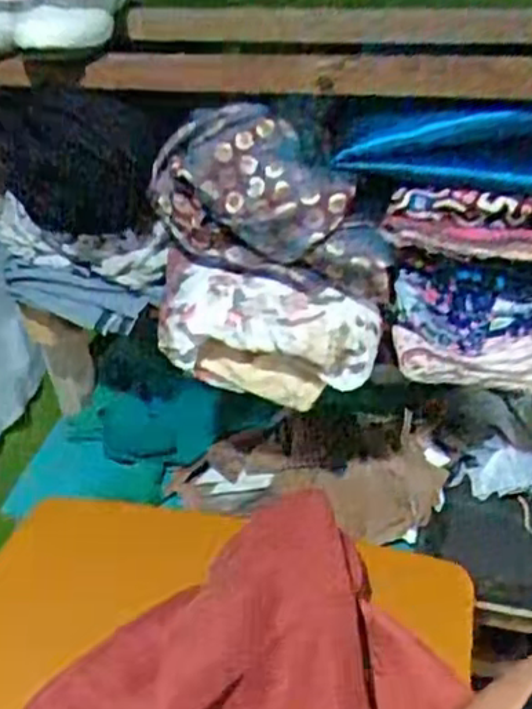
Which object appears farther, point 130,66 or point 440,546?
point 440,546

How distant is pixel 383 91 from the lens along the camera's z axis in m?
0.741

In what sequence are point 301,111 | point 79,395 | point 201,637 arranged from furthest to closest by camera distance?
point 79,395 > point 301,111 > point 201,637

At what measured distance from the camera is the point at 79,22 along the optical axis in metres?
0.778

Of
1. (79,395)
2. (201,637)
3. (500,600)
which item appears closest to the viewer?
(201,637)

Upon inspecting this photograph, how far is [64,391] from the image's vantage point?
3.916 ft

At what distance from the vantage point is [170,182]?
766 mm

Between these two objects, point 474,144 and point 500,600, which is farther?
point 500,600

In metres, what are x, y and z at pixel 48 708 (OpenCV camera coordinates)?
(-0.169, 0.276, 0.615)

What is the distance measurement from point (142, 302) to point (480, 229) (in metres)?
0.358

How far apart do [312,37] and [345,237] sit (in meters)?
0.242

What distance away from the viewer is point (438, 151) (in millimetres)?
749

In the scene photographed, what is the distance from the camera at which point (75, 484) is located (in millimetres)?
1082

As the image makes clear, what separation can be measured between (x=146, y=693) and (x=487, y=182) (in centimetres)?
51.5

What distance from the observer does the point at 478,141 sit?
2.440 ft

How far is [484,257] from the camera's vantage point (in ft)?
2.497

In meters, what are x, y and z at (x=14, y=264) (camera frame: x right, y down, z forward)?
(-0.278, -0.099, 0.919)

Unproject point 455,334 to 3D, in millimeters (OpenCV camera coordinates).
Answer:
(177, -17, 801)

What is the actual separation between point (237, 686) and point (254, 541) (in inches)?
4.72

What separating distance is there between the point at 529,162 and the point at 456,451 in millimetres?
385

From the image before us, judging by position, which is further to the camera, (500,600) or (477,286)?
(500,600)

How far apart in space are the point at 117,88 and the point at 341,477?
19.82 inches

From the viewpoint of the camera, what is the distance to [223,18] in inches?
35.34
